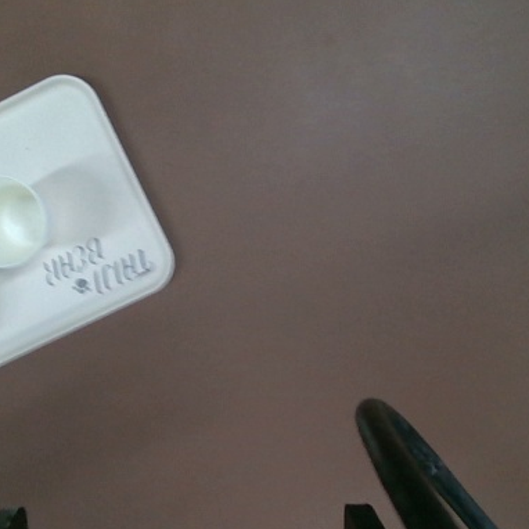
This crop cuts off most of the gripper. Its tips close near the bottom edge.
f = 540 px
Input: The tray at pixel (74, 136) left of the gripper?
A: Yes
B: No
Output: A
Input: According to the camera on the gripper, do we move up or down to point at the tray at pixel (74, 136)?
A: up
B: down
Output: A
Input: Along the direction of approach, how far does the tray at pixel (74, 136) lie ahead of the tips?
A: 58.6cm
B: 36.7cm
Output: B
